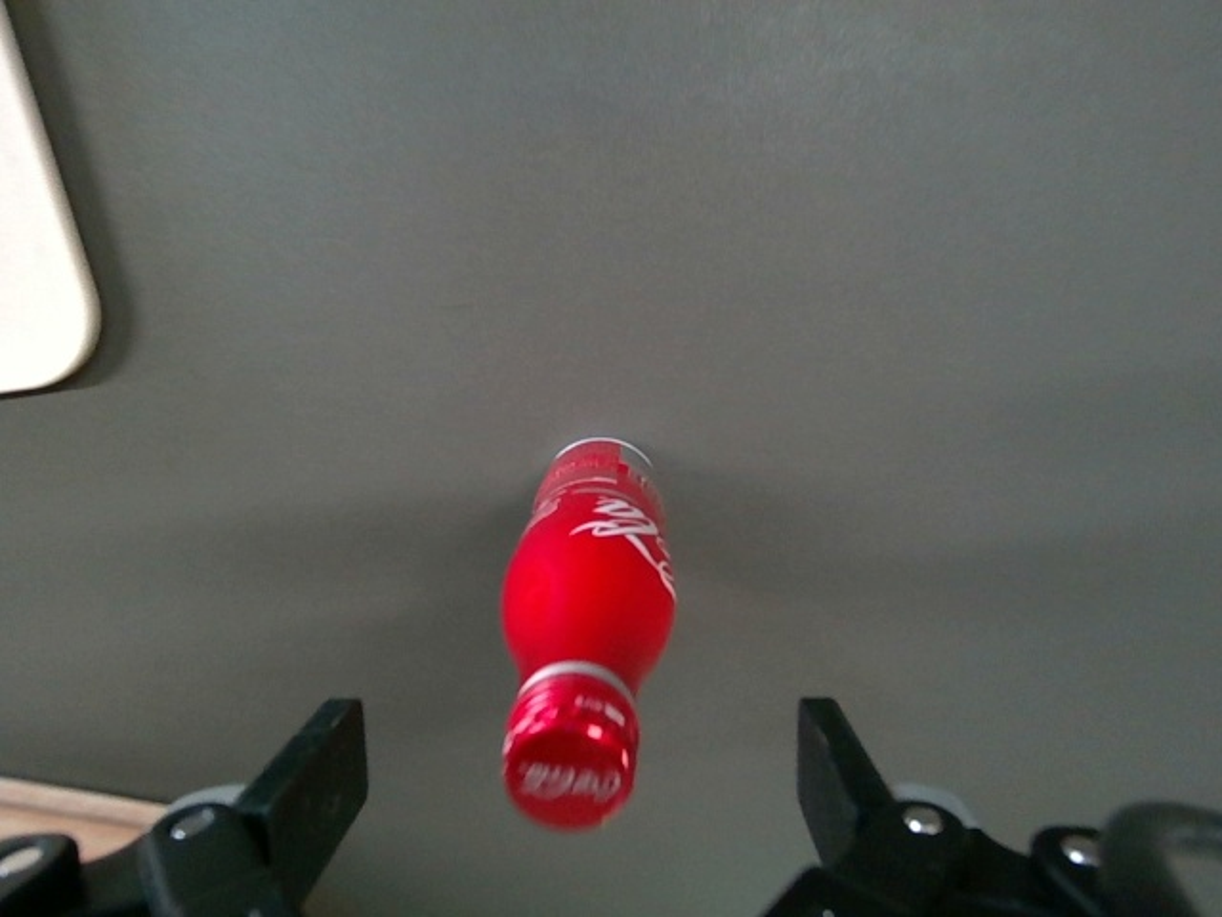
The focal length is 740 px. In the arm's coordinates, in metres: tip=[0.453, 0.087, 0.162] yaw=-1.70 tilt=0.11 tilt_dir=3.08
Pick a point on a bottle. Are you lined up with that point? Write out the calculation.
Bottle: at (587, 600)
Going straight down, the gripper lands at: (573, 712)
Gap right in the picture: about 0.003 m
Gap up in the picture: about 0.017 m
Picture right, in the arm's axes = (cos(yaw), sin(yaw)) = (cos(-1.70), sin(-1.70)) = (-0.129, -0.992)
Picture up, in the arm's axes = (-sin(yaw), cos(yaw)) = (0.992, -0.129)
Move = gap right * picture right + gap up * picture up = 0.003 * (-0.129, -0.992) + 0.017 * (0.992, -0.129) = (0.016, -0.005) m
Goal = tip + move = (0.453, 0.087) + (0.016, -0.005) = (0.469, 0.082) m
Length of the move = sqrt(0.016^2 + (-0.005)^2) = 0.017 m
Lined up (within 0.02 m)? 0.017 < 0.02, so yes
